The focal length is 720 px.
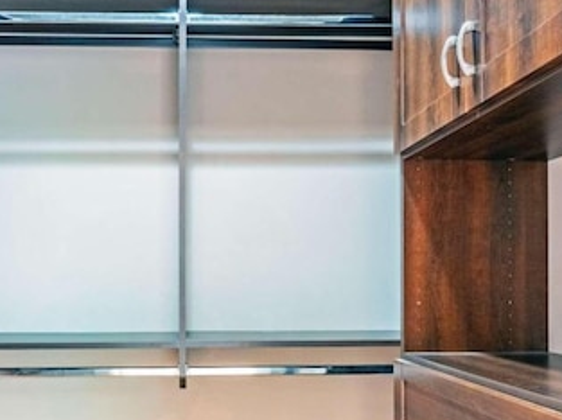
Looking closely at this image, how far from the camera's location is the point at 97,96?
2.30m

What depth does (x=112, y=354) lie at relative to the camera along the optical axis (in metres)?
2.24

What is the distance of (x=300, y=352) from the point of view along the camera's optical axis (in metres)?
2.31

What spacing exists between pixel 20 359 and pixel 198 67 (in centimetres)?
109

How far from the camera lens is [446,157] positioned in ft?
5.38

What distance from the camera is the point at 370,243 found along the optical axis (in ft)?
7.84

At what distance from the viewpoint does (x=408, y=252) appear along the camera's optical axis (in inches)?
63.8

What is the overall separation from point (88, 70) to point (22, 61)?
0.21m

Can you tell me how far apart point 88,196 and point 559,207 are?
4.47 ft

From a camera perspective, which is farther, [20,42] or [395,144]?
[20,42]

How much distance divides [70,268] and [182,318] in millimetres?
507

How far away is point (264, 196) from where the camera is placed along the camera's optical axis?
7.72 ft

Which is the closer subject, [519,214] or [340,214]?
[519,214]

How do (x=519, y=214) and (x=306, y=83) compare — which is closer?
(x=519, y=214)

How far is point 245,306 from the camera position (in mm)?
2321

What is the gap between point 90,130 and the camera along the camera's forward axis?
7.53ft

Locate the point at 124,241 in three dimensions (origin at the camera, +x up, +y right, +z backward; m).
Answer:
(-0.10, -0.50, -2.28)

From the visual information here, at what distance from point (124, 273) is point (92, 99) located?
1.84 feet

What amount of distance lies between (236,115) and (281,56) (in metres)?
0.24

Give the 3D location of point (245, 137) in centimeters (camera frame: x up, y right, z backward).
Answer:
(23, -12, -236)

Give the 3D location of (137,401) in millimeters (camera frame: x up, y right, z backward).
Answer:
(-612, -460, -2244)
